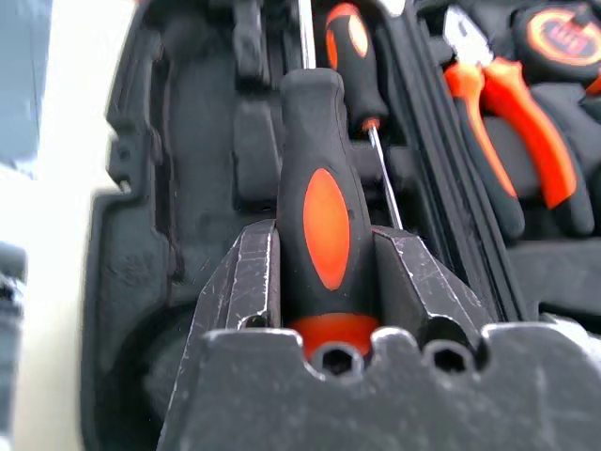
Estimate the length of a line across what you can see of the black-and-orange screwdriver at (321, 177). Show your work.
Physical span ≈ 1.9 cm
Edge pixels: (280, 180), (356, 176)
Span in the image = sqrt((356 - 280)^2 + (180 - 176)^2) = 76 px
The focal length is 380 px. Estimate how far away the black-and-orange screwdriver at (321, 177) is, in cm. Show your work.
Depth = focal length * physical span / span in the image = 380 * 1.9 / 76 = 9.5 cm
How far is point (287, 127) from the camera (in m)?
0.105
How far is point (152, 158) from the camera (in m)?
0.158
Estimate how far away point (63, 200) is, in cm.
17.4
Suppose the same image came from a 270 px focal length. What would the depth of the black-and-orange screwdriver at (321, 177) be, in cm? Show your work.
Depth = focal length * physical span / span in the image = 270 * 1.9 / 76 = 6.8 cm
